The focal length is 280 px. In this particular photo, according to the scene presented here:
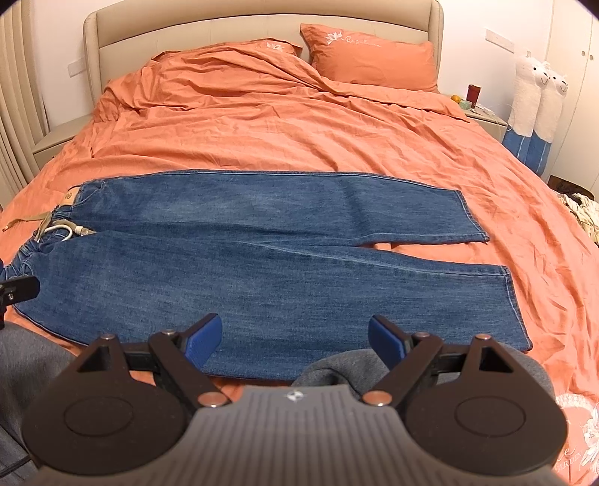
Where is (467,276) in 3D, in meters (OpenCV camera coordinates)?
(0.250, 0.036, 0.359)

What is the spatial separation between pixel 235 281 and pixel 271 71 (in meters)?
0.86

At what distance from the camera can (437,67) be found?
111.9cm

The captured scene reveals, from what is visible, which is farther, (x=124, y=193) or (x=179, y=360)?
(x=124, y=193)

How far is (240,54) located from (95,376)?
3.648ft

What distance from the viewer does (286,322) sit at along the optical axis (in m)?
0.31

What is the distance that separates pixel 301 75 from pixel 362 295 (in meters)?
0.88

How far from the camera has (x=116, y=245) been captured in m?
0.36

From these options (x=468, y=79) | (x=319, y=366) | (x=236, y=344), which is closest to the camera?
(x=319, y=366)

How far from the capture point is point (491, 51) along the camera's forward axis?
3.455 feet

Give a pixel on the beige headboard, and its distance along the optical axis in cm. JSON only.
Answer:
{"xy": [224, 26], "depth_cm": 93.4}

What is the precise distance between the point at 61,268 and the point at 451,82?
184.9 cm

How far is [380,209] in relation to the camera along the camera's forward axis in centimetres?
45.8

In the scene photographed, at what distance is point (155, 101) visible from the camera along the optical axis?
0.81 meters

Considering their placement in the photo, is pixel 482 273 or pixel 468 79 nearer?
pixel 482 273

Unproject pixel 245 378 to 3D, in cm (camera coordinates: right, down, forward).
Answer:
(-5.4, 12.9, 26.4)

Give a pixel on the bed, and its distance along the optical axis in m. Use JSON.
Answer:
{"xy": [299, 123], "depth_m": 0.694}

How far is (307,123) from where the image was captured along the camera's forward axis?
0.69m

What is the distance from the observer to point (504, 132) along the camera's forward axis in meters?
1.24
